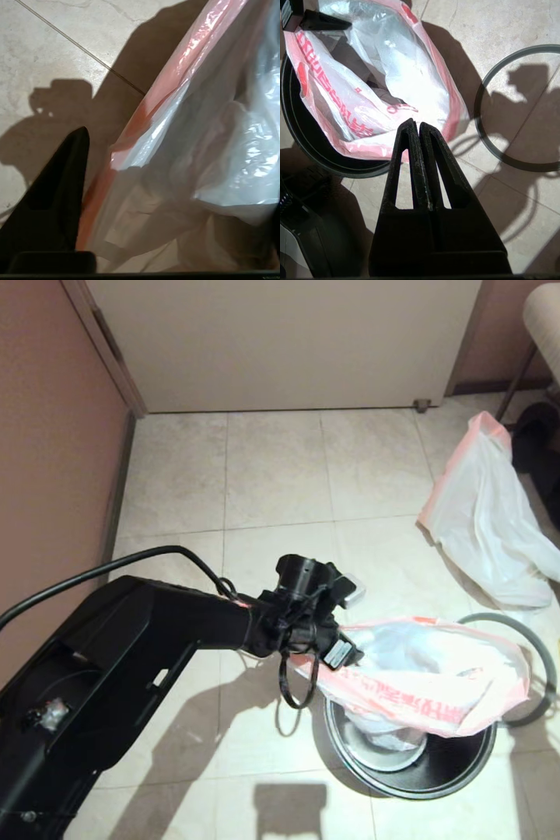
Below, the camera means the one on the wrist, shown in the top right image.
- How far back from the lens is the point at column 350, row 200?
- Estimated at 72.0 centimeters.
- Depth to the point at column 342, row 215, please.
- I'd say 73.1 centimeters.
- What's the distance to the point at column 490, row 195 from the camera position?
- Close to 60.8 centimeters.
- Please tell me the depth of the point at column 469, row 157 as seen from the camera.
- That's 60.7 centimeters.
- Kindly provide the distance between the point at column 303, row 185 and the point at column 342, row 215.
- Somewhere around 16.6 centimeters.
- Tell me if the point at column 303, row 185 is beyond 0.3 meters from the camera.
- Yes.
